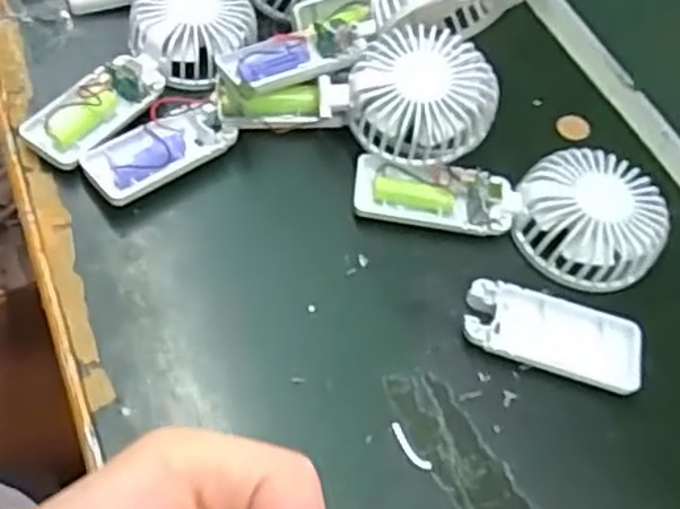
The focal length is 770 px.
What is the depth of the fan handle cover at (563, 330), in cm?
43.5
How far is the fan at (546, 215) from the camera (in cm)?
46.3
